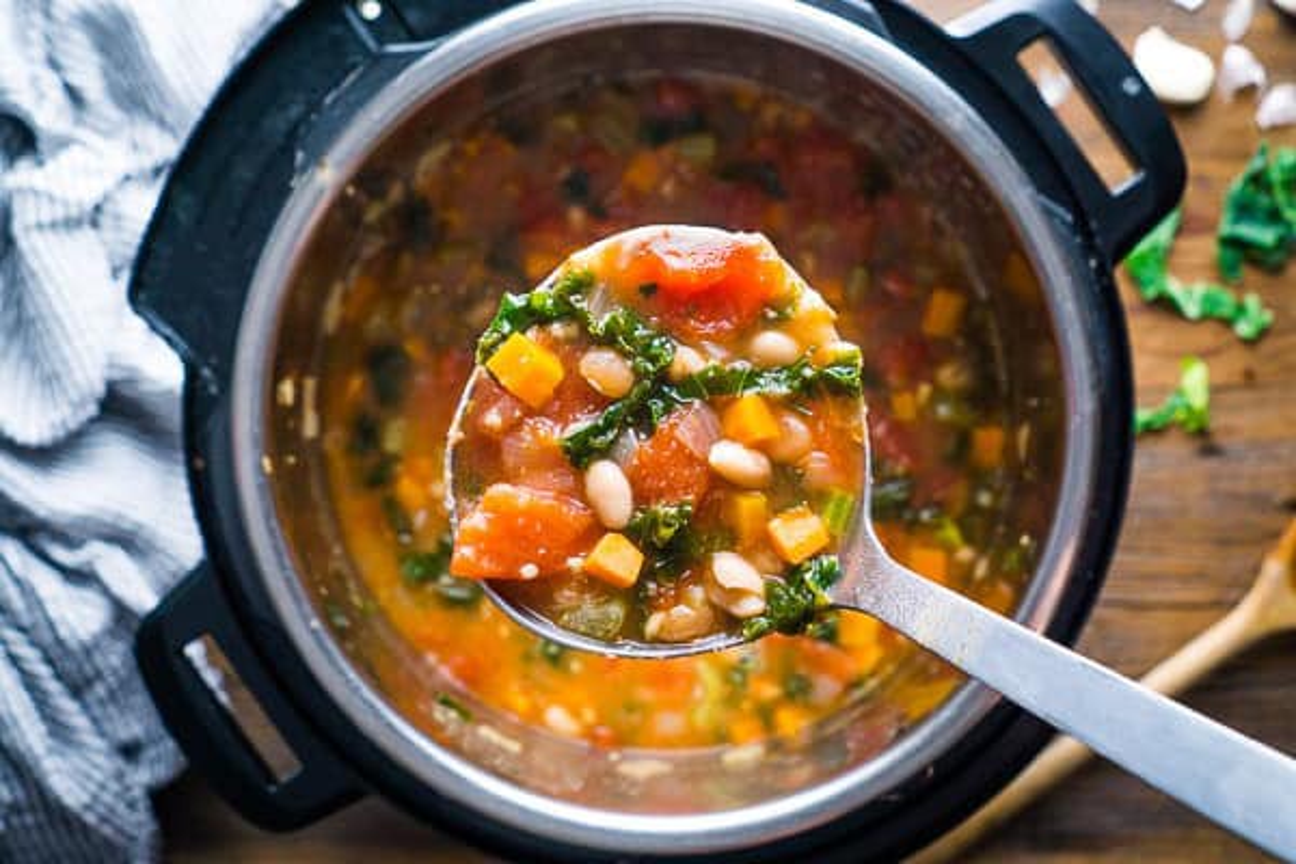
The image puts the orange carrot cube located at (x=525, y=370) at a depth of 0.53 m.
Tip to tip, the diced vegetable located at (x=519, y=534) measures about 0.03 m.
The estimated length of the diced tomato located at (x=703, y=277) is 0.04 m.
